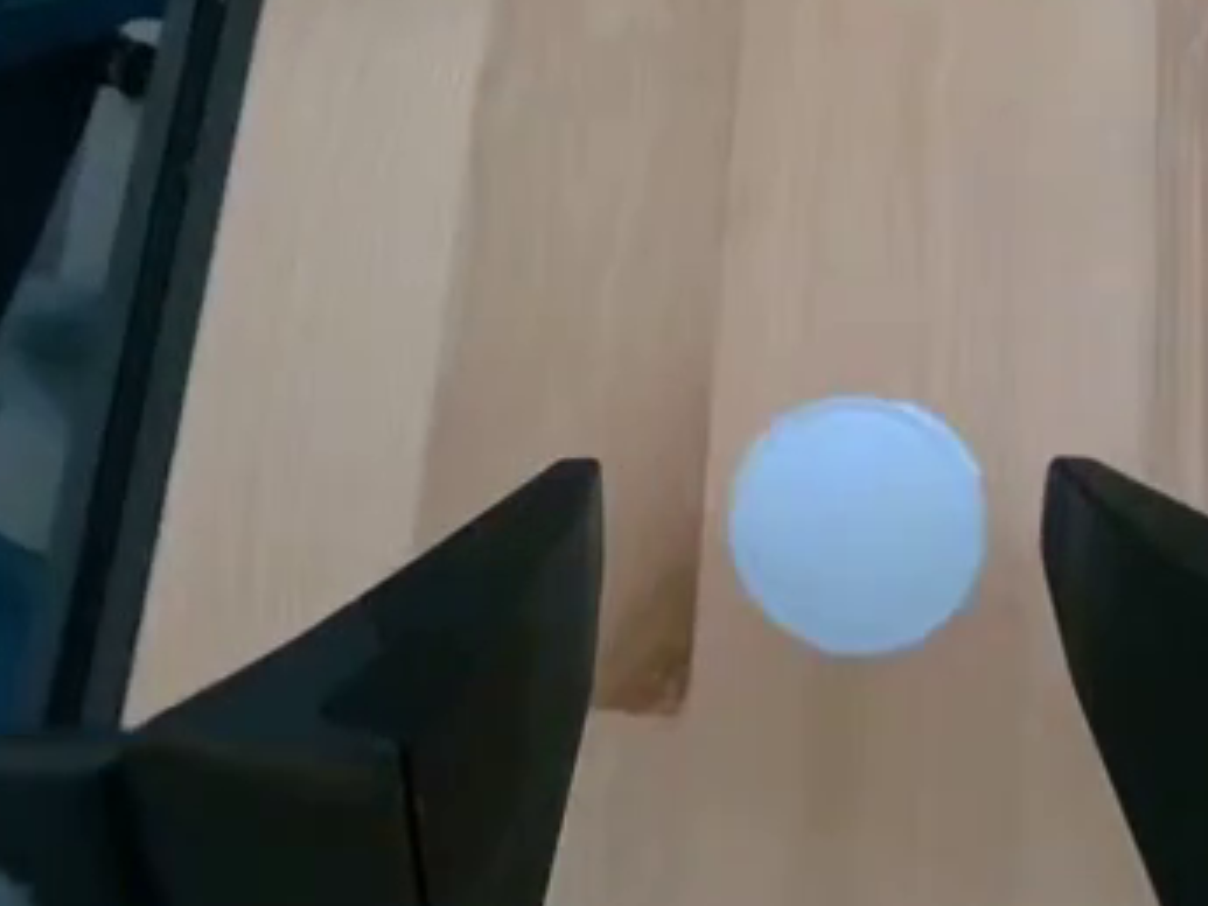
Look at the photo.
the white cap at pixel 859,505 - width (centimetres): 2.6
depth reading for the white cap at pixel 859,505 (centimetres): 11.6
